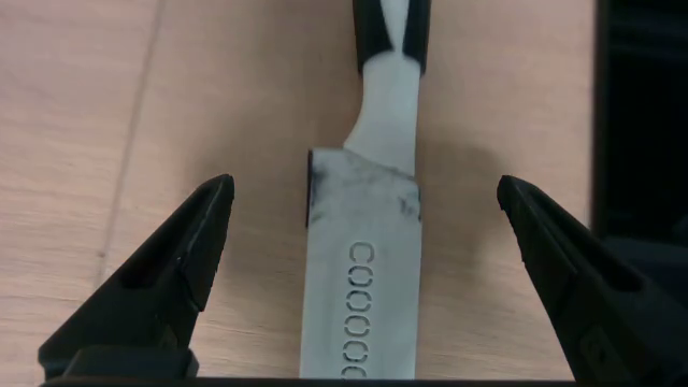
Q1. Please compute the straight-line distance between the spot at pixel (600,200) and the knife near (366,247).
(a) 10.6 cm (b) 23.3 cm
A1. (a) 10.6 cm

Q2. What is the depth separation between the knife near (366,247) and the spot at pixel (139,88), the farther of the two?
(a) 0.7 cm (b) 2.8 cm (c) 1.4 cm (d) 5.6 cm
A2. (b) 2.8 cm

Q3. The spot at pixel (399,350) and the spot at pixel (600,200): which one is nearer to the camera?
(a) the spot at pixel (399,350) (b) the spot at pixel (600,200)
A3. (a) the spot at pixel (399,350)

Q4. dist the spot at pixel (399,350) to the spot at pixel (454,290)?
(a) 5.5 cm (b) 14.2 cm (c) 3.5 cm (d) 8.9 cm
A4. (c) 3.5 cm

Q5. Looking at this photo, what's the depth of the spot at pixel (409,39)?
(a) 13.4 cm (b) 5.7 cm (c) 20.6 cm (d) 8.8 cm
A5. (a) 13.4 cm

